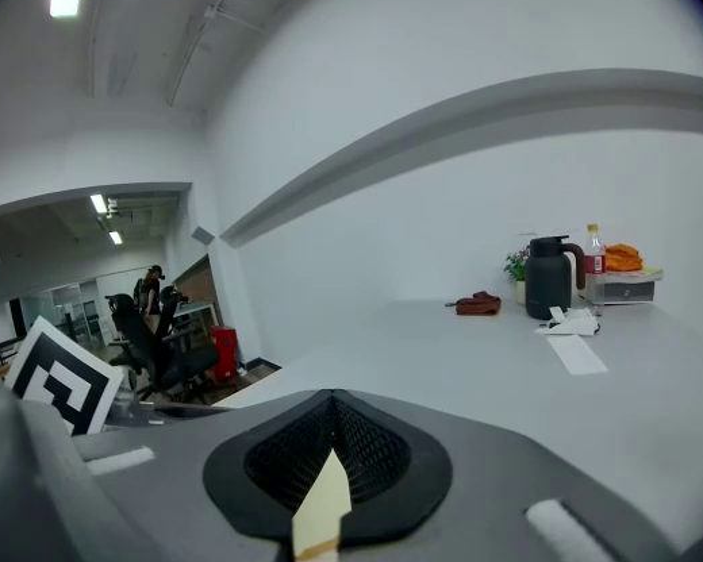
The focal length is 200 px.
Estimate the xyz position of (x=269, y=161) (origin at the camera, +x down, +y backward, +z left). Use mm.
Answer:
(-736, -1086, 489)

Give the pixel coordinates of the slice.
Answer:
[322,505]

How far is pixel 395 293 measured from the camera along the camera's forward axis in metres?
0.962

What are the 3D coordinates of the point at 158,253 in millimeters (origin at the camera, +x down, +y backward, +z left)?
(-771, -4154, 5167)

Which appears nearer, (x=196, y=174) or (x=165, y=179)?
(x=165, y=179)

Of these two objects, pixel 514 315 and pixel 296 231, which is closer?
pixel 514 315

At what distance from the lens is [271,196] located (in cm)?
115.4

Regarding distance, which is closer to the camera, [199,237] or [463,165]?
[463,165]

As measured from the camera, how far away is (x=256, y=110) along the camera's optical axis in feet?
3.543

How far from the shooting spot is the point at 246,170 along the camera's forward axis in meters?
1.254

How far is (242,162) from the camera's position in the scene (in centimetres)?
127.5

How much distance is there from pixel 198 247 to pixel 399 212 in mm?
2720

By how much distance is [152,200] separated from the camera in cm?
254.2

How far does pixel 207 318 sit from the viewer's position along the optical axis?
287.0 cm

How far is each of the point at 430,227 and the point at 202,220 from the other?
6.401ft

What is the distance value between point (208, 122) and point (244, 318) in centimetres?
215.9

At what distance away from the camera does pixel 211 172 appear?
1.643 m

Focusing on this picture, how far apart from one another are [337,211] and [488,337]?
2.937 ft
